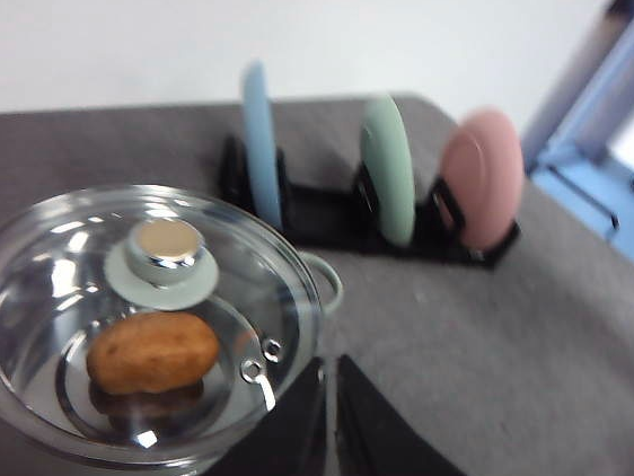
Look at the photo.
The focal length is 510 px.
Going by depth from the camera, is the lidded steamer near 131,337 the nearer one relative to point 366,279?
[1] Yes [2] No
1
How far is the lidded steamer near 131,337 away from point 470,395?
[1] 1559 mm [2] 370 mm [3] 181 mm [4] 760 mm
2
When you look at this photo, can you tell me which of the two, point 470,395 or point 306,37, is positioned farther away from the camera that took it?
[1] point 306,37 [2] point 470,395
1
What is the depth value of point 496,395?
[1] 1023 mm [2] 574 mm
2
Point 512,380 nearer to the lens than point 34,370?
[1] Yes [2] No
2
